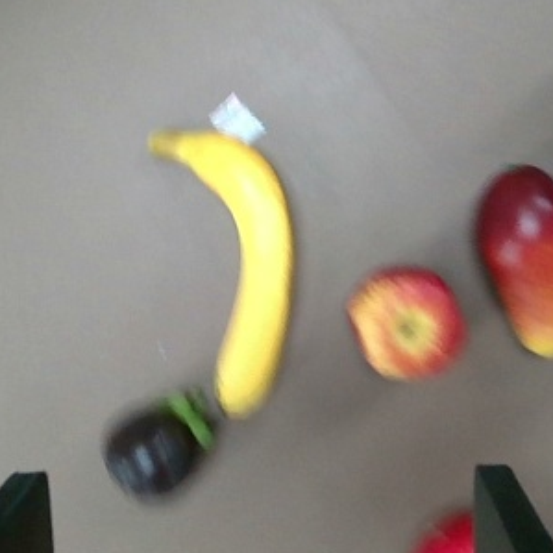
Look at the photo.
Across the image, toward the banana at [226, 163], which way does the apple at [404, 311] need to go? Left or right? left
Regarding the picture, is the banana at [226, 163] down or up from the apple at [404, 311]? up
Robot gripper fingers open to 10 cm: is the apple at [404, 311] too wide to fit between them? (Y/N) N
